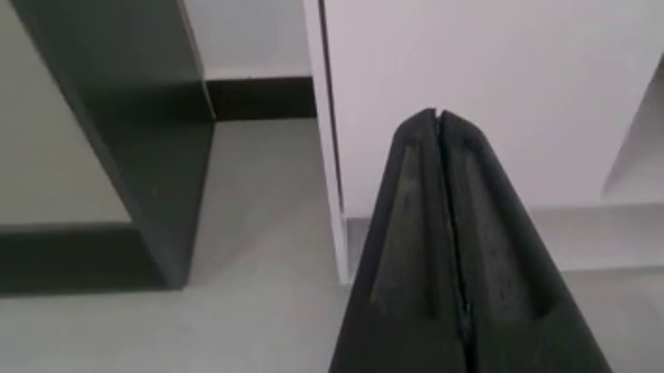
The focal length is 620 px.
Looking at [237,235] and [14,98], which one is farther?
[237,235]

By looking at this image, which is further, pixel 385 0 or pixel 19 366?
pixel 19 366

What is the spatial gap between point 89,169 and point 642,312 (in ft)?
1.655

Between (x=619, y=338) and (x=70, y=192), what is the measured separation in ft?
1.617

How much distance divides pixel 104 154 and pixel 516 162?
30.4 centimetres

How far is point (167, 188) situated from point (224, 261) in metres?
0.104

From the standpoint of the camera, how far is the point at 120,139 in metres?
0.476

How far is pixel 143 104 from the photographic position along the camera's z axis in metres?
0.527

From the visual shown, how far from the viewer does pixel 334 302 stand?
0.606m

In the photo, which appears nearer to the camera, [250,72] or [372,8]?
[372,8]

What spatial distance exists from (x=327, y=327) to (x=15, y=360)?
284 mm

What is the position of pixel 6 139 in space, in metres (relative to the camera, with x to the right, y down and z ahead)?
(-0.222, -0.033, 0.441)

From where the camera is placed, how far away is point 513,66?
0.388 meters

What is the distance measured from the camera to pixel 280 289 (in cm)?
61.6

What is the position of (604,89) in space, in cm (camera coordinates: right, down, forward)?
(18.9, -6.7, 40.5)

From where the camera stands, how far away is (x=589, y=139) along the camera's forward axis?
0.444 metres

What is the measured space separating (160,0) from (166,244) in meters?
0.222

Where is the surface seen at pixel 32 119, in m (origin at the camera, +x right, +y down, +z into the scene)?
(-0.197, -0.045, 0.425)

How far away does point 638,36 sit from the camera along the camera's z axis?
0.370m

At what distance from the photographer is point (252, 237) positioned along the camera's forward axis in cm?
65.5

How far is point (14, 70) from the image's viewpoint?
0.391 m
